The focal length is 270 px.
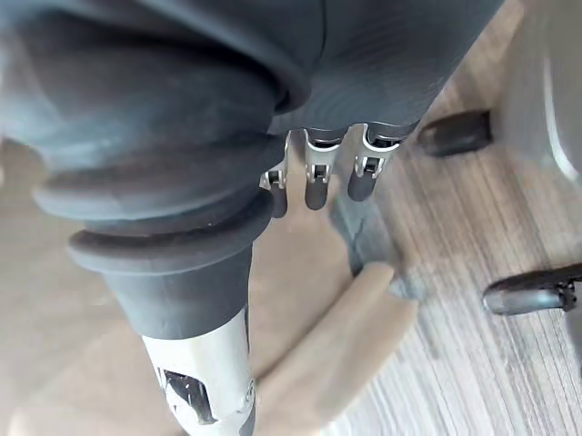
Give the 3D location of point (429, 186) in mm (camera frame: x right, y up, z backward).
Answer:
(291, 85, -545)

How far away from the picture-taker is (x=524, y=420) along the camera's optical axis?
1.715 feet

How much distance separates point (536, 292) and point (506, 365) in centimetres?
16.0

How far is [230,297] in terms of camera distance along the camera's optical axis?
0.065 m

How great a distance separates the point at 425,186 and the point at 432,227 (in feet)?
0.275

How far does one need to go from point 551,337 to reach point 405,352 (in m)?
0.258

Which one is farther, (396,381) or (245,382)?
(396,381)

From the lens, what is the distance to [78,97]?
3.9cm

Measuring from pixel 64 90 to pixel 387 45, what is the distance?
6.7 centimetres

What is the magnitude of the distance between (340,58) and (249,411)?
0.323 ft

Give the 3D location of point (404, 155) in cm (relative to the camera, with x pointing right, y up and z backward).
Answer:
(24.5, 14.9, -55.7)

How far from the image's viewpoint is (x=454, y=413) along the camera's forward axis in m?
0.574

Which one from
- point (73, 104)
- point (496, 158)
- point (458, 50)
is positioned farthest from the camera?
point (496, 158)

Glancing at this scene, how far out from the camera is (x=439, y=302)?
0.563m

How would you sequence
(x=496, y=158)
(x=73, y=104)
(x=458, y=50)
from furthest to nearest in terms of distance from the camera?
(x=496, y=158) > (x=458, y=50) > (x=73, y=104)

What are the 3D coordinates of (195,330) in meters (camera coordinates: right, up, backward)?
(-0.020, -0.023, -0.062)

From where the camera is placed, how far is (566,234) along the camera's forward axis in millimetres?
463

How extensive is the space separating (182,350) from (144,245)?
0.027 meters

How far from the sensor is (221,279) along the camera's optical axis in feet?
0.200

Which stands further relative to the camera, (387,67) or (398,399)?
(398,399)

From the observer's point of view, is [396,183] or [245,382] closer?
[245,382]

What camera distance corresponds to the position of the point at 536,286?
1.577 feet

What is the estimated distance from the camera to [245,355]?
7.6cm
